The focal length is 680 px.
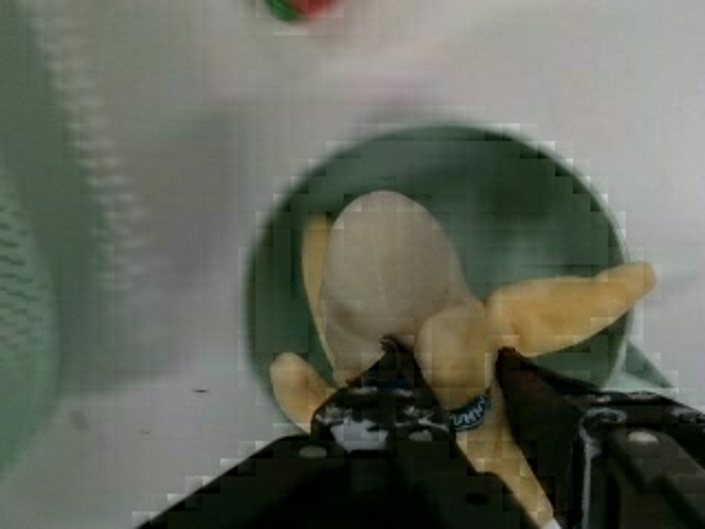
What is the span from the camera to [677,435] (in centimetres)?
12.0

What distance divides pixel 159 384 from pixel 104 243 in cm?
6.0

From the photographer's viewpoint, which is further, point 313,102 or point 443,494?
point 313,102

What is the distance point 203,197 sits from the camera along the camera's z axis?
27.3 centimetres

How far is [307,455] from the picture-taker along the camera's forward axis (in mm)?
106

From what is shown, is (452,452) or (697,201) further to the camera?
(697,201)

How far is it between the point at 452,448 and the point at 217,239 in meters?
0.18

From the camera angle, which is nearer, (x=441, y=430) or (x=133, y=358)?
(x=441, y=430)

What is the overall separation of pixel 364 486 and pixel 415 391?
0.114 feet

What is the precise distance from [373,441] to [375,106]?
0.20m

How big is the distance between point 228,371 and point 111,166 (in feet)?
0.31

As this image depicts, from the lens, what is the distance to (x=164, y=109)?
27.8 centimetres

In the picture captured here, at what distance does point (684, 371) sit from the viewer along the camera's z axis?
10.85 inches

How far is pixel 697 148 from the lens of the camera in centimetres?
29.2

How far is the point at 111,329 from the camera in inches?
10.27

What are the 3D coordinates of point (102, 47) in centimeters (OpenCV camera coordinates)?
(-10.4, -9.1, 28.0)

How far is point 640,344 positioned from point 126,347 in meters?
0.20

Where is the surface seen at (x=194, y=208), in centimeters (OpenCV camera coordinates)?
(-6.4, -2.3, 27.2)

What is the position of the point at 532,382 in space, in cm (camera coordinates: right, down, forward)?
(3.9, 2.5, 14.8)

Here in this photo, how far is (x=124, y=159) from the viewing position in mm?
272

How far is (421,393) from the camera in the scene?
0.14 metres
